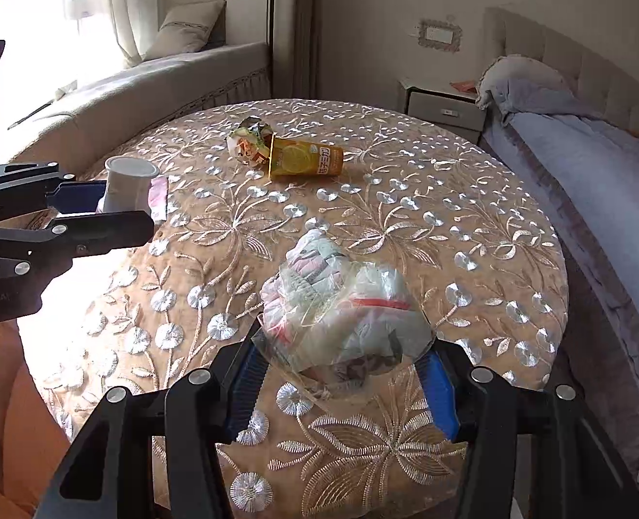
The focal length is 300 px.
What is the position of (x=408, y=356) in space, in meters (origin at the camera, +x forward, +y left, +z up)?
(0.082, -0.026, -0.029)

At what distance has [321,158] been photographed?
33.1cm

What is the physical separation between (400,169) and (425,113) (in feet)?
4.038

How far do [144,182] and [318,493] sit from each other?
175 mm

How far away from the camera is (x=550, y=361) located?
172mm

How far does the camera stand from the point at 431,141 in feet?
1.542

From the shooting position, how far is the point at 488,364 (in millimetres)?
178

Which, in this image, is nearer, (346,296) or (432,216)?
(346,296)

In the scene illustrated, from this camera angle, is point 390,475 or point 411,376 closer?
point 390,475

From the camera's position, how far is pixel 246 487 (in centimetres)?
12.3

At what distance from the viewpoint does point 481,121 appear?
129.9cm

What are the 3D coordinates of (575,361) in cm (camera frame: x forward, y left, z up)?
(61.4, -76.0, -32.3)

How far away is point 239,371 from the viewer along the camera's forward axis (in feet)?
0.260

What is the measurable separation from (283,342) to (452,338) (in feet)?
0.510

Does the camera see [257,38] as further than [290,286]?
Yes

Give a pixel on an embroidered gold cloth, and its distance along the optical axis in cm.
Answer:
(439, 229), 29.1 cm

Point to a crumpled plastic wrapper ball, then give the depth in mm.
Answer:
(342, 311), 84 mm

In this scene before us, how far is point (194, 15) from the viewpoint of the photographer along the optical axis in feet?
3.333

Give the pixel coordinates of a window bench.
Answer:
[147,93]

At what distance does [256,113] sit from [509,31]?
1716mm
